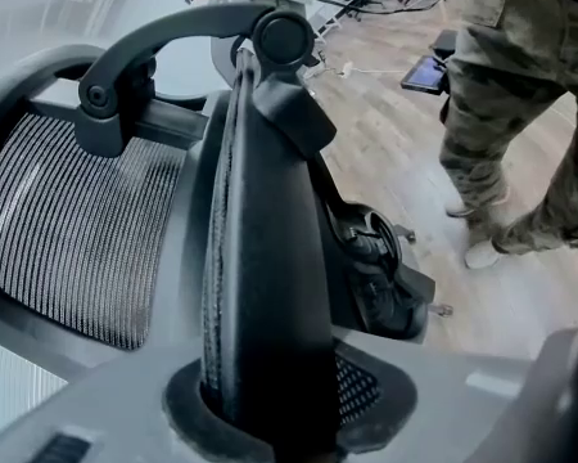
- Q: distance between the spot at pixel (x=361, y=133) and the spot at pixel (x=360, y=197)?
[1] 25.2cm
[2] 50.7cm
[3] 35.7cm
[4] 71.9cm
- 2
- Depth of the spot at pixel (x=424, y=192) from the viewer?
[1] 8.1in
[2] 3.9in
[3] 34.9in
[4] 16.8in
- 3
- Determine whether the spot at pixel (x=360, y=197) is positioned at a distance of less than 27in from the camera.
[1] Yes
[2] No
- 2
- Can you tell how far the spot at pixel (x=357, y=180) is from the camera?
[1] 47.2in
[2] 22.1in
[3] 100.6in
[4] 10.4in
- 1
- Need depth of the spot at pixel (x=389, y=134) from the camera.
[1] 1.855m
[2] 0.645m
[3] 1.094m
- 3
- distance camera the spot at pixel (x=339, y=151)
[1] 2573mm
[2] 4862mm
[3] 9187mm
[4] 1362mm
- 4
